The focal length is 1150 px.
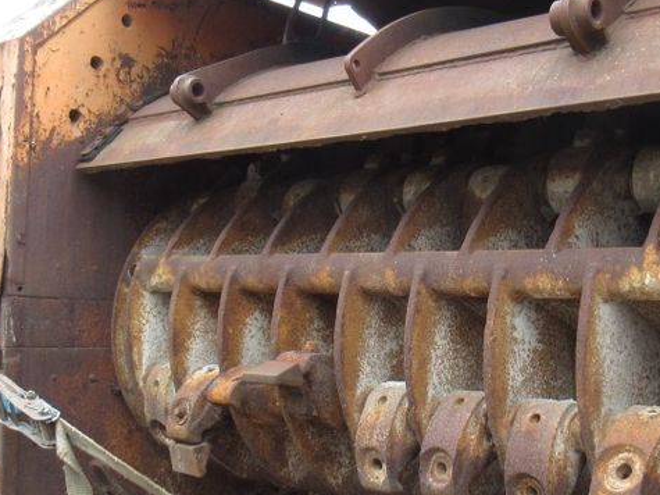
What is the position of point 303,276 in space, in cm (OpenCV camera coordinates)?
(-6, 7, 262)

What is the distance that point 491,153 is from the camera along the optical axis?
8.56 ft

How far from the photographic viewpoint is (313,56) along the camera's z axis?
131 inches

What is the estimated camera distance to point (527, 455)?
1935 millimetres

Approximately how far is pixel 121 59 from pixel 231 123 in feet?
2.25

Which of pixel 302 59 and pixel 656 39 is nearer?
pixel 656 39

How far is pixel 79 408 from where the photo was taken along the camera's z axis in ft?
10.5

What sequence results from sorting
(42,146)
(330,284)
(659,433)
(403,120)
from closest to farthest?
(659,433) < (403,120) < (330,284) < (42,146)

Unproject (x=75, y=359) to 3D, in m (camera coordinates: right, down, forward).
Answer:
(-0.70, 0.31, 3.22)

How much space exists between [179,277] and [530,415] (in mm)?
1268

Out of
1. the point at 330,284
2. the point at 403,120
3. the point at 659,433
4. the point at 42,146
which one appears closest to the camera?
the point at 659,433

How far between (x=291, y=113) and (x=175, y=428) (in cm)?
81

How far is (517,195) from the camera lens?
91.2 inches

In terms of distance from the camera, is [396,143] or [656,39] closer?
[656,39]

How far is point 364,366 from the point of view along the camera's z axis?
2477 mm

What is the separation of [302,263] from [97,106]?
0.90 meters

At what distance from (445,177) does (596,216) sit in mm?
508

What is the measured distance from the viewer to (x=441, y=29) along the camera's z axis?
252cm

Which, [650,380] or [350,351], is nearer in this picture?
[650,380]

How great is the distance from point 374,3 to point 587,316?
1.81 metres

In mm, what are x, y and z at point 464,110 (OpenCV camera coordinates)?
(238, -241, 2029)

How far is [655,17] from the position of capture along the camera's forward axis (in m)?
1.84

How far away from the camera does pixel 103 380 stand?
3.27 m
